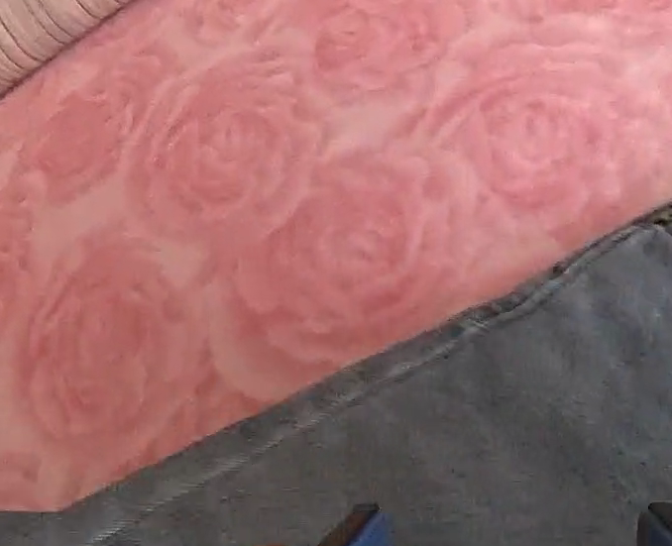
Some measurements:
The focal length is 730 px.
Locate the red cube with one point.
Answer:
red cube not visible
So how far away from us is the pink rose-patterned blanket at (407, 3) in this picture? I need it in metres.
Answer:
0.412
